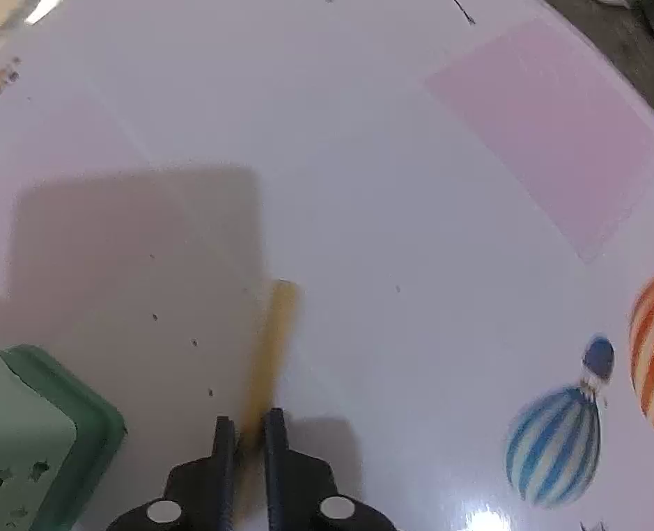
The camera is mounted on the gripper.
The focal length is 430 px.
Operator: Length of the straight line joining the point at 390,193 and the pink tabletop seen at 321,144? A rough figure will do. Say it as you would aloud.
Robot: four centimetres
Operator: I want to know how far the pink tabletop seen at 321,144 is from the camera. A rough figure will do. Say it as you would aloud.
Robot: nineteen centimetres
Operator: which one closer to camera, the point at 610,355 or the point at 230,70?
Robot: the point at 610,355
